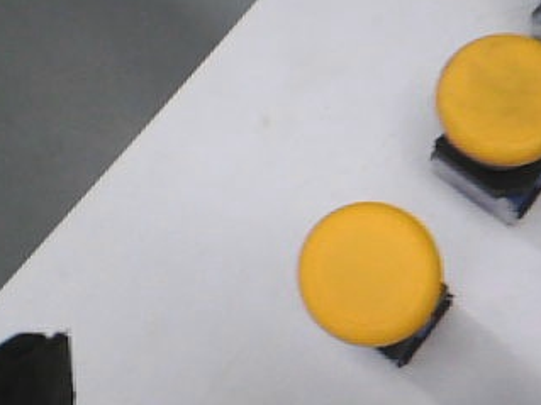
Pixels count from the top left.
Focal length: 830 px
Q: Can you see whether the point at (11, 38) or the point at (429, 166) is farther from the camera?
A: From the camera's viewpoint, the farther of the point at (11, 38) and the point at (429, 166) is the point at (11, 38).
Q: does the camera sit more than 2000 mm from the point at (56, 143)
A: No
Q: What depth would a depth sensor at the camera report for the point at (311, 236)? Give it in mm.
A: In camera coordinates, the point at (311, 236) has a depth of 224 mm.
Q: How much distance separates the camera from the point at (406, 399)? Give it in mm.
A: The depth of the point at (406, 399) is 278 mm.
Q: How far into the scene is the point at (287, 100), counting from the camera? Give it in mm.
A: In camera coordinates, the point at (287, 100) has a depth of 313 mm.
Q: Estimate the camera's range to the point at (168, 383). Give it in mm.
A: The estimated depth of the point at (168, 383) from the camera is 296 mm.
